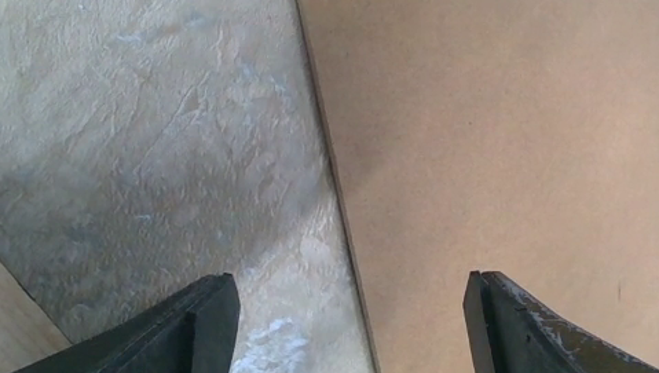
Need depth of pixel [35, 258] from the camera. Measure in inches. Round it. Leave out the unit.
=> 5
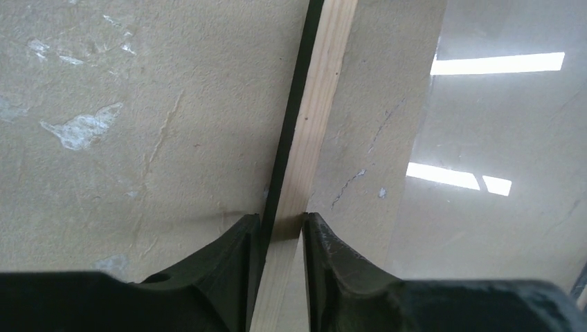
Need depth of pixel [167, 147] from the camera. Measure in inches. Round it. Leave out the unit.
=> 5
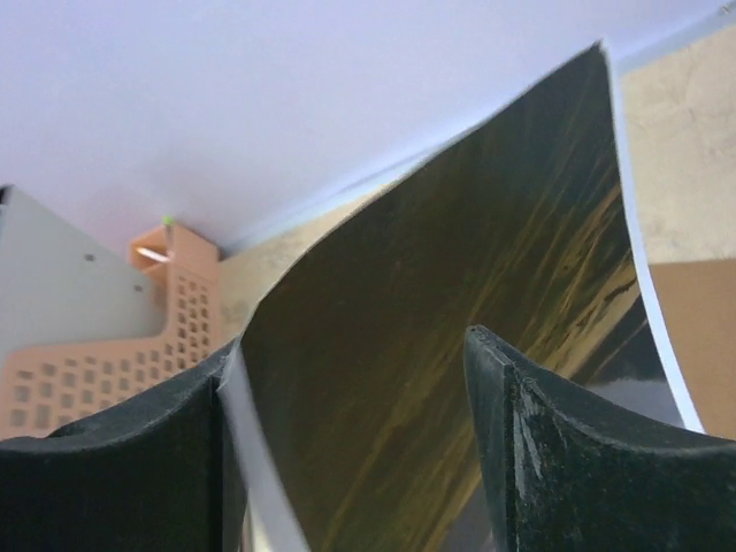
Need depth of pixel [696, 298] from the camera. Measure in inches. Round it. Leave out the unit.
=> 17
